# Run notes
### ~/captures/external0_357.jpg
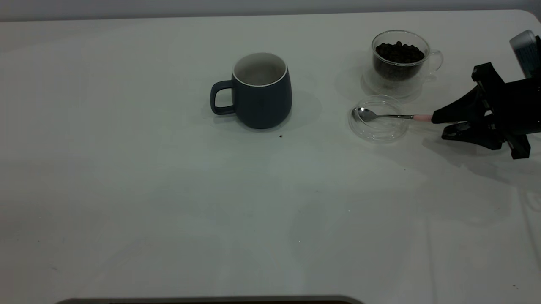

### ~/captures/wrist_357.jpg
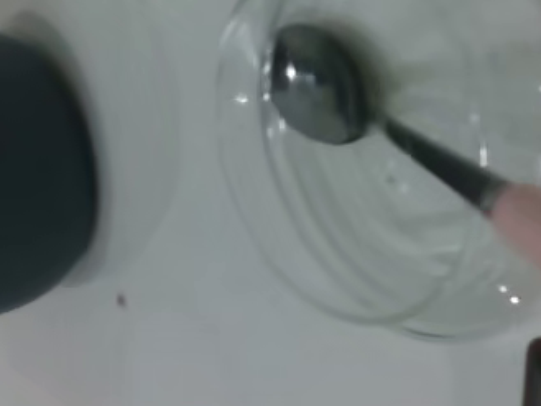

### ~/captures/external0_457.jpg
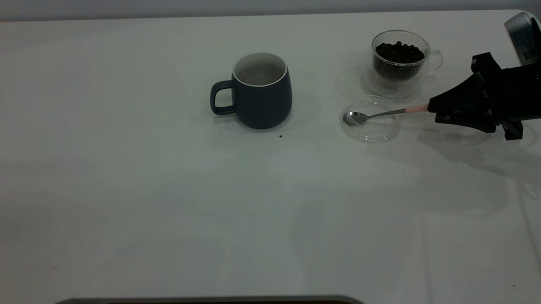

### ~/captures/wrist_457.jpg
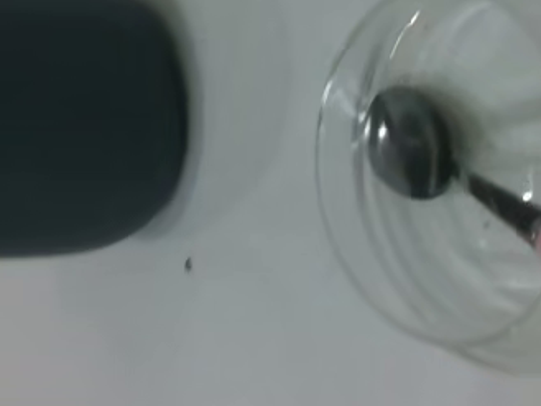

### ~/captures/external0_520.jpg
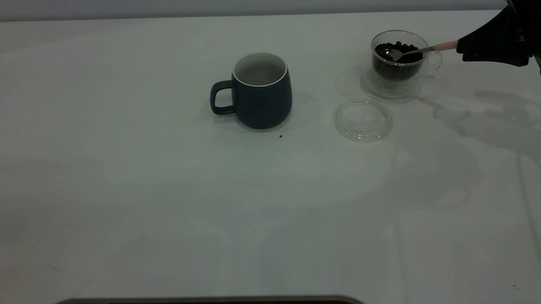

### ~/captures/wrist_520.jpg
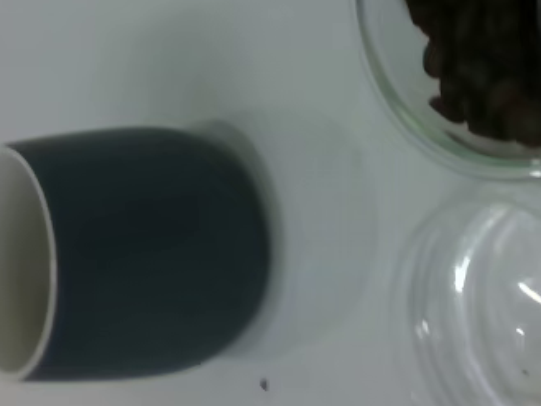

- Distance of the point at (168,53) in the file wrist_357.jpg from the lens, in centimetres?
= 26.8
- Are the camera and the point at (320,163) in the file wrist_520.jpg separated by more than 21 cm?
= Yep
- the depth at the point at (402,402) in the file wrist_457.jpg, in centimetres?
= 24.7
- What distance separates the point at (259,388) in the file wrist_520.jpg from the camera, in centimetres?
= 38.3
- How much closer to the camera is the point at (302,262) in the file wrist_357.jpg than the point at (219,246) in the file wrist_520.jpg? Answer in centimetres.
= 10.7
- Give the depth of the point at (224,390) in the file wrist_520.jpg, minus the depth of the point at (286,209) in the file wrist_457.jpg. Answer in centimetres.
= 12.2
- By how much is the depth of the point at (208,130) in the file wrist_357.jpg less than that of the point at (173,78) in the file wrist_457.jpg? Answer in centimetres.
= 4.6
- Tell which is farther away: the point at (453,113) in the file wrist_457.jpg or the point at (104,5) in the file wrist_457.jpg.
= point at (104,5) in the file wrist_457.jpg
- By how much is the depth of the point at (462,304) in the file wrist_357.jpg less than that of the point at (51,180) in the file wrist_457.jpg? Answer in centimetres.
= 8.3
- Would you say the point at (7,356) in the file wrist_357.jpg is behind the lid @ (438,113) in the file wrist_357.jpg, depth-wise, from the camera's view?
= Yep
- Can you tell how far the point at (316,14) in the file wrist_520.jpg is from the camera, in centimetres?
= 34.6
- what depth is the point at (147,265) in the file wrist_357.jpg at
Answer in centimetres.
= 30.4
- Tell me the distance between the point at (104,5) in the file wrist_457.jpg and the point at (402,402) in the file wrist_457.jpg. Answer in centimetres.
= 14.8
